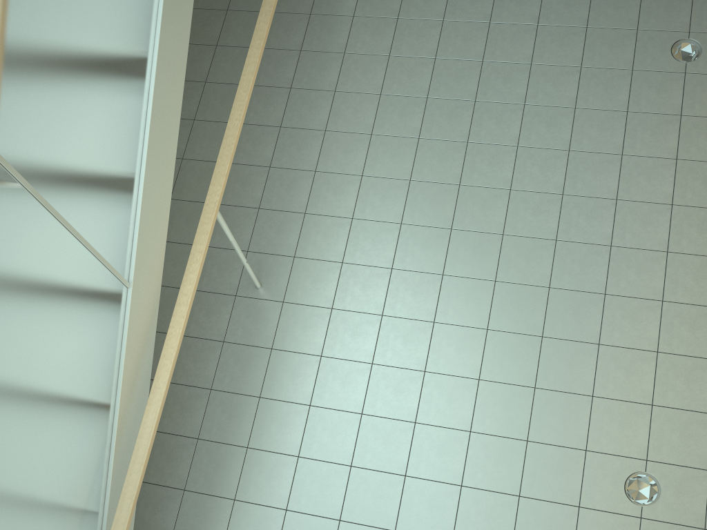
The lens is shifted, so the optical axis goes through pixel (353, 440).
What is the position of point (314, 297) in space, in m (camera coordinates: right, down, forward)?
(-0.25, -0.91, 3.73)

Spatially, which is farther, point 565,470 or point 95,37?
point 565,470

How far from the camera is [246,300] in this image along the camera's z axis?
3782 millimetres

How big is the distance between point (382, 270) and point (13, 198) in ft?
7.37

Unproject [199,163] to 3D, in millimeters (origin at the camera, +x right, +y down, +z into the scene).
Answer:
(-1068, -1929, 4079)

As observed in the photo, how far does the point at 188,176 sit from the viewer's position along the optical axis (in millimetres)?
4065

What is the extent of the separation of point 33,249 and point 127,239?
57cm

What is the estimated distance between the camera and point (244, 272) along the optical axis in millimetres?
3834

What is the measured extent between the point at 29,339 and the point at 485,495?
2.35 meters

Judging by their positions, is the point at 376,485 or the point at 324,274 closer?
the point at 376,485

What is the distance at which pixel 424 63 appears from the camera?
404 centimetres

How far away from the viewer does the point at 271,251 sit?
151 inches

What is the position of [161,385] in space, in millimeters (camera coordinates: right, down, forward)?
(-904, -260, 2768)

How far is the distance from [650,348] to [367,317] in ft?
5.45

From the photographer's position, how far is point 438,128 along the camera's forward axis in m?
3.91

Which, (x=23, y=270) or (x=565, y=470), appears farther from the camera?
(x=565, y=470)

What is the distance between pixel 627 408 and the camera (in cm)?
332

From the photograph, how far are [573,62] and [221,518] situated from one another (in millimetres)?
3745

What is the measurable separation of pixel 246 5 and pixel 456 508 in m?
4.02

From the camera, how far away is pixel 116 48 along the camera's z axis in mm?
2250

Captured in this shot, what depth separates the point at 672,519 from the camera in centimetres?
315

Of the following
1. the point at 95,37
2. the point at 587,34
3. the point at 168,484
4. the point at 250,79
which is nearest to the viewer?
the point at 95,37

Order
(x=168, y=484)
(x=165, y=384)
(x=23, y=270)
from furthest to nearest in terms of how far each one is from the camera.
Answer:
1. (x=168, y=484)
2. (x=165, y=384)
3. (x=23, y=270)
